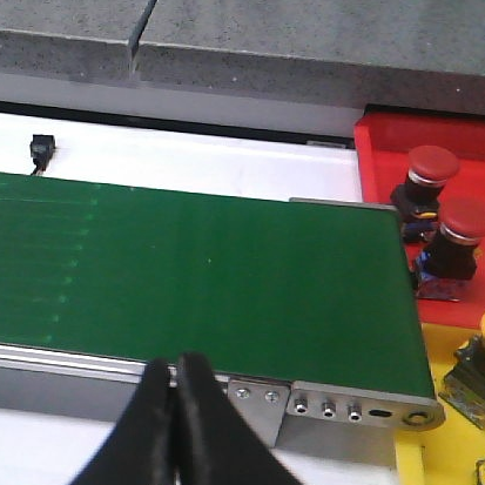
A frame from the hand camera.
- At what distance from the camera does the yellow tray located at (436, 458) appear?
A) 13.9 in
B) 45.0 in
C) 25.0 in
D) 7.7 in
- A)
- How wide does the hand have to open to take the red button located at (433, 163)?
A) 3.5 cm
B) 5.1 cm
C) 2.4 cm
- A)
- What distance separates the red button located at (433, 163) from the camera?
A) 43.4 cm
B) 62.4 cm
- A)
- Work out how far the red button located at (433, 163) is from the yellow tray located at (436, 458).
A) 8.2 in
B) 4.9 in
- A)
